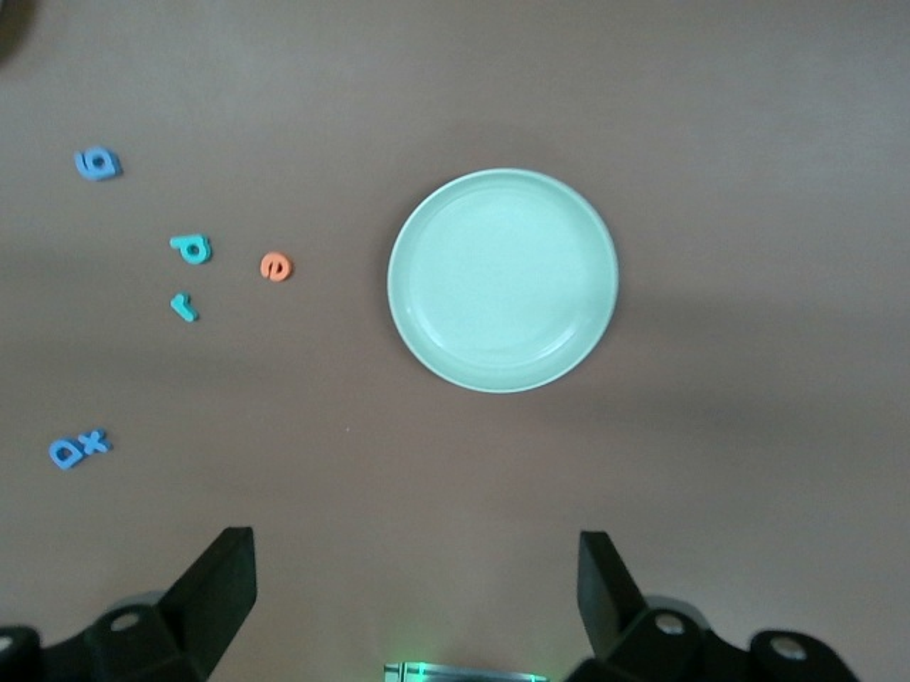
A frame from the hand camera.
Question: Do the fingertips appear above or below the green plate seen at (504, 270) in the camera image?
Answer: below

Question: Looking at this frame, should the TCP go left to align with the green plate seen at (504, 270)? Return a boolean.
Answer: false

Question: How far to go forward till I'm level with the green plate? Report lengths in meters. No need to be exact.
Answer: 0.34

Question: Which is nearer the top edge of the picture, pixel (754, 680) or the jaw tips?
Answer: the jaw tips

